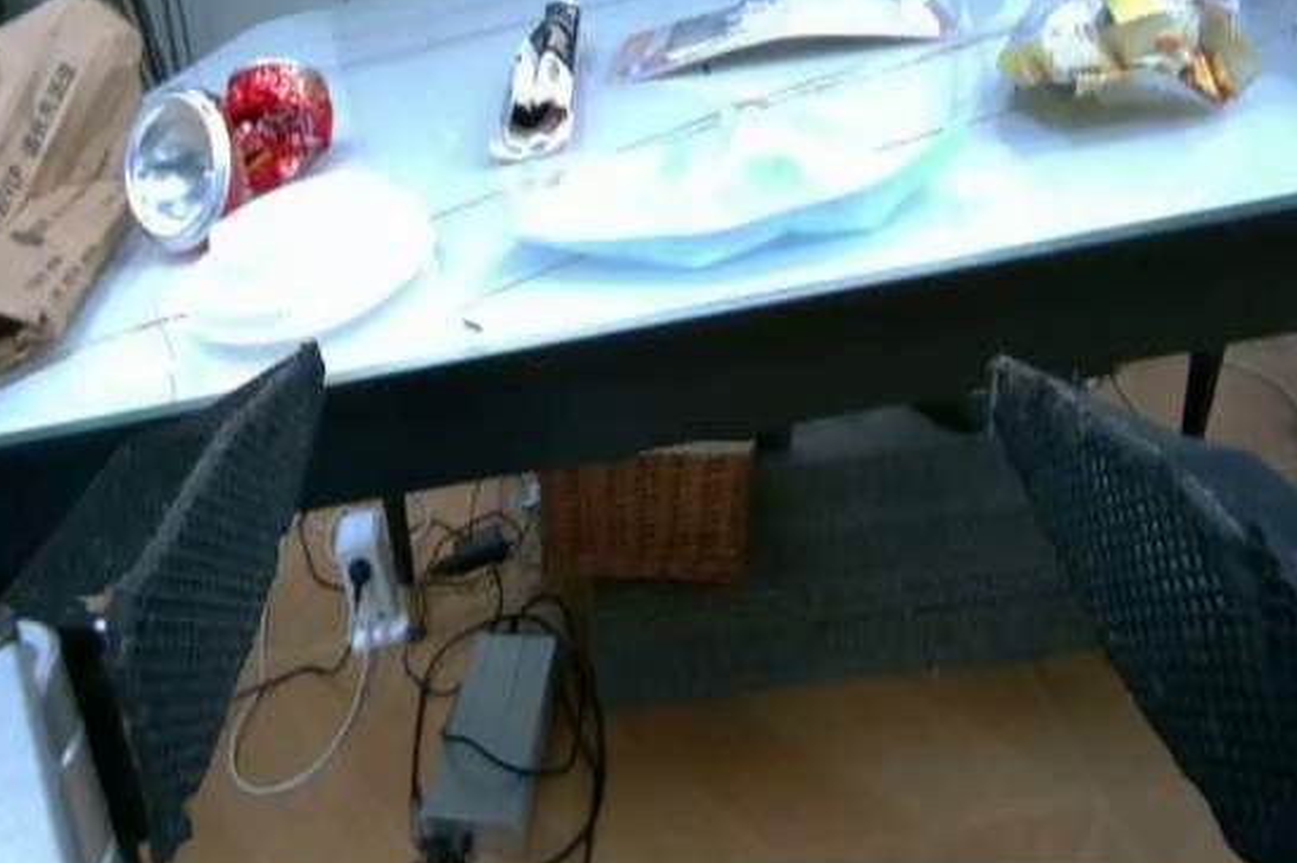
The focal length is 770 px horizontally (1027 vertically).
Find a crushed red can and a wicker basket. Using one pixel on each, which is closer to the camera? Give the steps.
Crushed red can: at (276, 105), depth ≈ 40.6 cm
Wicker basket: at (660, 515), depth ≈ 110.1 cm
Depths: 40.6 < 110.1
Closer: crushed red can
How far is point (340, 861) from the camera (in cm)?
103.1
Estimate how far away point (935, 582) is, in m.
1.076
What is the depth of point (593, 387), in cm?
25.0
